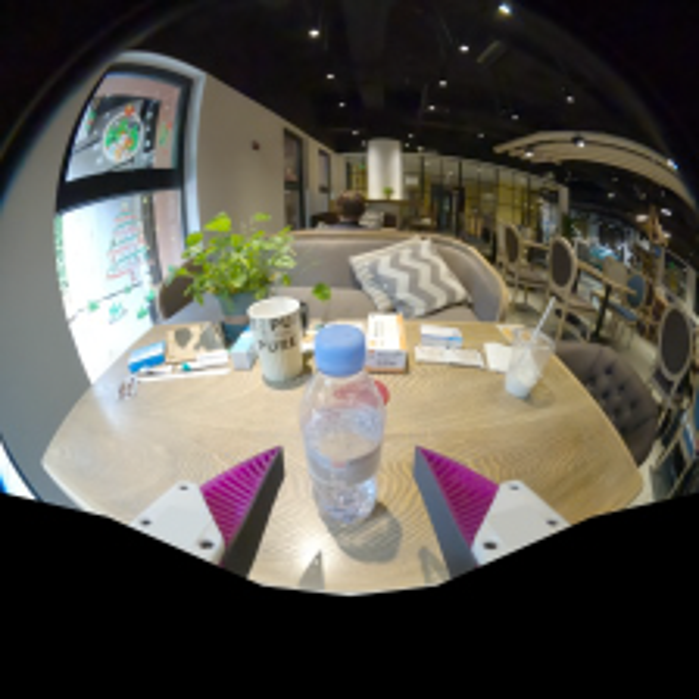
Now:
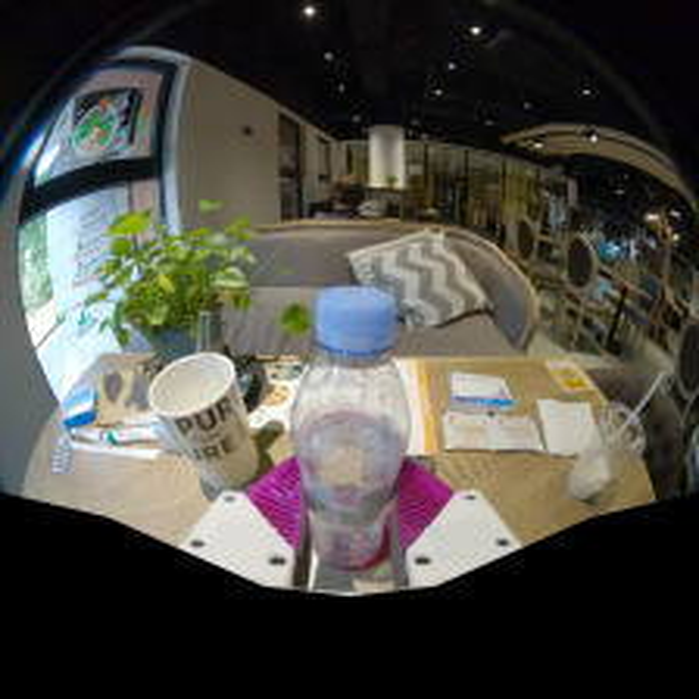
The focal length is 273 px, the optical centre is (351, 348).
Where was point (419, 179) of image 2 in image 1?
[416, 190]
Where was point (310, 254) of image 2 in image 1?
[318, 258]
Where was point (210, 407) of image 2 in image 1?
[289, 314]
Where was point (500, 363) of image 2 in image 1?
[461, 324]
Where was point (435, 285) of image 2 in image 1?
[421, 282]
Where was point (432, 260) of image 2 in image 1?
[419, 262]
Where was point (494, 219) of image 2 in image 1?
[489, 228]
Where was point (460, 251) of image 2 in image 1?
[444, 254]
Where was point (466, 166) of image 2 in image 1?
[460, 176]
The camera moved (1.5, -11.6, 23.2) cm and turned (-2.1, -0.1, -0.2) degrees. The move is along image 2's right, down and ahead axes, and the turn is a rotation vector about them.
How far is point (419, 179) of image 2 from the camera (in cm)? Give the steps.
Match in image 1: (416, 190)
Lens distortion: too large to triangulate
Depth ~ 476.4 cm
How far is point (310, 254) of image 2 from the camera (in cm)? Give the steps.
Match in image 1: (318, 258)
Lens distortion: small
With the camera's turn undone = (318, 258) rotated by (2.1, 0.1, 0.2) degrees = (318, 247)
Shift in x = 318 - 310 = 8 px, too small to triangulate
Depth ~ 124.9 cm
